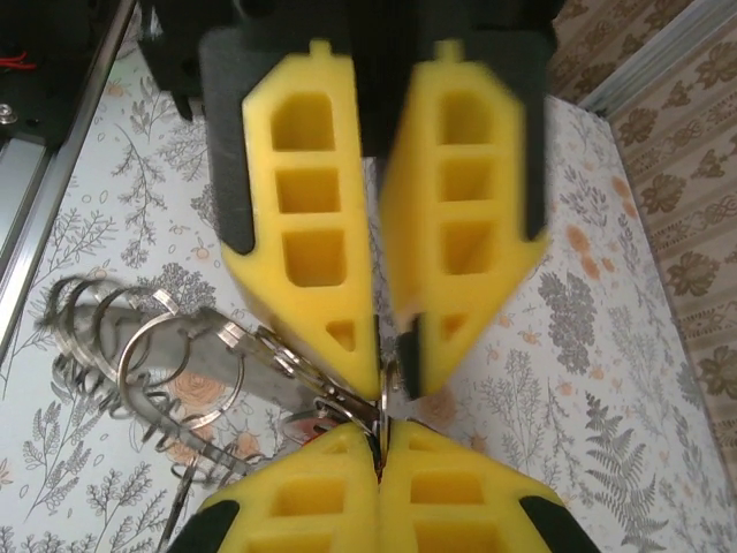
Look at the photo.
Q1. the depth at the surface at (x=169, y=75)? A rough figure will do.
A1. approx. 11 cm

Q2. the depth at the surface at (x=77, y=523)? A rough figure will do.
A2. approx. 25 cm

Q3. the depth at the surface at (x=430, y=38)? A rough figure will do.
A3. approx. 8 cm

Q4. the depth at the surface at (x=25, y=476)? A rough figure will do.
A4. approx. 25 cm

Q5. the depth at the surface at (x=586, y=32)? A rough figure will do.
A5. approx. 71 cm

Q6. the depth at the surface at (x=447, y=418)? A rough figure will do.
A6. approx. 39 cm

Q7. Please tell me the depth of the surface at (x=579, y=58) as seen from the camera. A rough figure will do.
A7. approx. 75 cm

